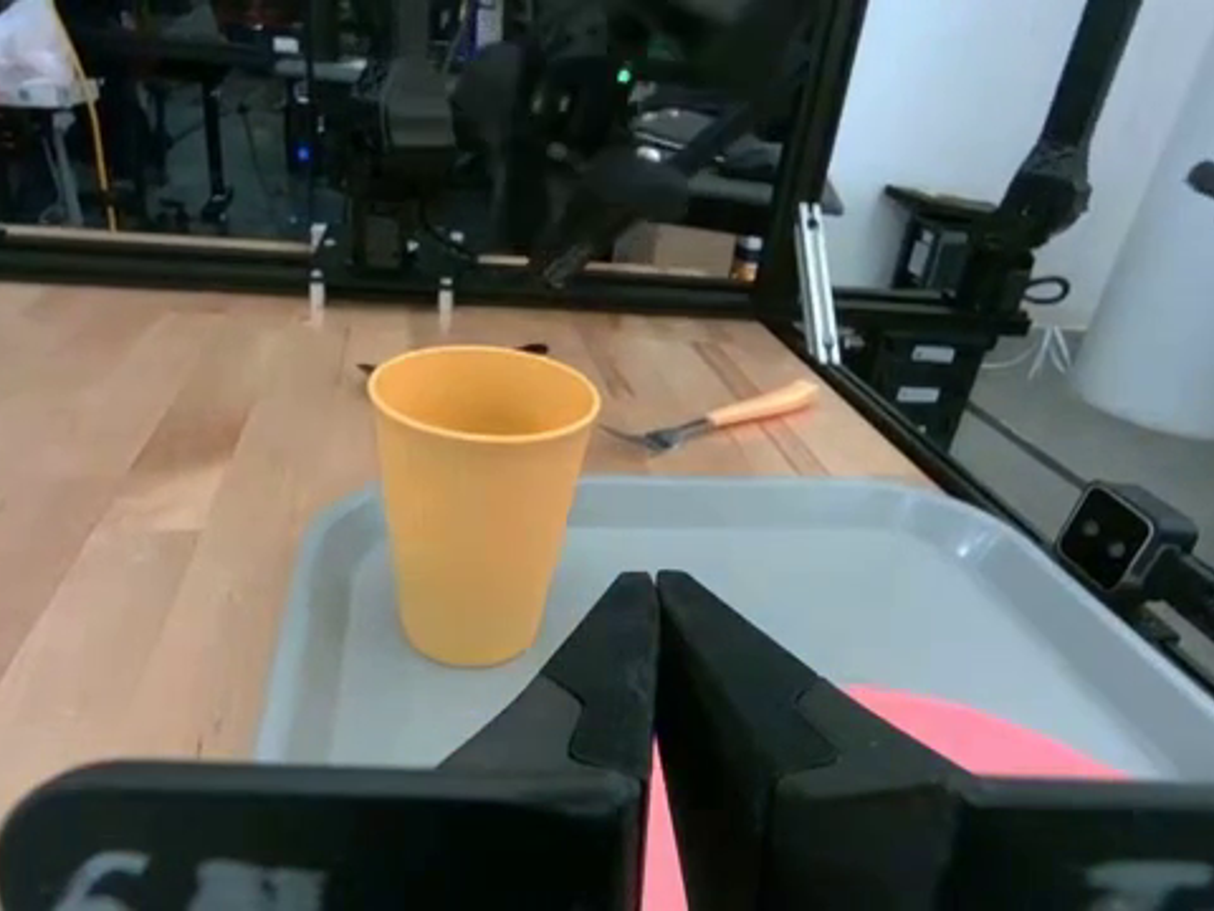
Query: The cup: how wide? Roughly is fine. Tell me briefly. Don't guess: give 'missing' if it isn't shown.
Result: About 7 cm.
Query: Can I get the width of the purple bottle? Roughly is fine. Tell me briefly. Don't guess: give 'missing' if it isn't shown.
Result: missing
